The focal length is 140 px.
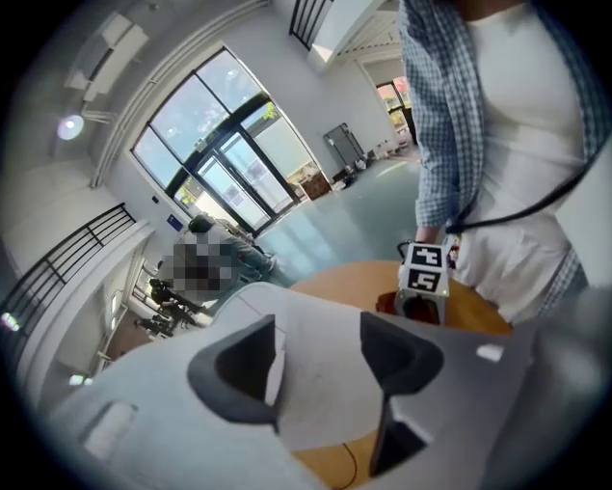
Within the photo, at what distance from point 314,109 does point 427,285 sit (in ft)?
11.277

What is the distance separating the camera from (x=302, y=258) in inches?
78.36

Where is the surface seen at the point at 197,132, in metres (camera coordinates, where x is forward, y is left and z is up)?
(2.228, 2.357, 2.397)

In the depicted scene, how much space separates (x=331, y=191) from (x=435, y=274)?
9.935 feet

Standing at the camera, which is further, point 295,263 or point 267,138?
point 267,138

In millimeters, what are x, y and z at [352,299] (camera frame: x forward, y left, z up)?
(434, -147, -175)

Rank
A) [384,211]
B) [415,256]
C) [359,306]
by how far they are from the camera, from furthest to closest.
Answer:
[384,211], [359,306], [415,256]

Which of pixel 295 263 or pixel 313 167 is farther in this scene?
pixel 313 167

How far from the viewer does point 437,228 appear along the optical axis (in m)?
0.220

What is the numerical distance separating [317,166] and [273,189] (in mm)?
1159

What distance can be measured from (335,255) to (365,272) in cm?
120.0

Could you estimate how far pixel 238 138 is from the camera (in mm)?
2549

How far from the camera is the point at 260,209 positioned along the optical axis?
11.372ft

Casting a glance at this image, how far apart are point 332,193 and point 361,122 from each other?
5.620 ft

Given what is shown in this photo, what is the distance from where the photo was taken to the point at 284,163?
3.031m

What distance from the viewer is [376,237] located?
1.444 metres

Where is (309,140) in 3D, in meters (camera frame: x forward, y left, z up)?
(2.576, -0.064, 2.134)

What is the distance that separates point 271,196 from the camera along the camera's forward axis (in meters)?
3.361

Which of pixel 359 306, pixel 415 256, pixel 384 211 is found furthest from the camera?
pixel 384 211

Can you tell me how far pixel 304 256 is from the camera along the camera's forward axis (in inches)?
79.16

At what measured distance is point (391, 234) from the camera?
133.9 centimetres

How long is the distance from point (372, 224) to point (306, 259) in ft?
3.140

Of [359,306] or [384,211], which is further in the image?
[384,211]
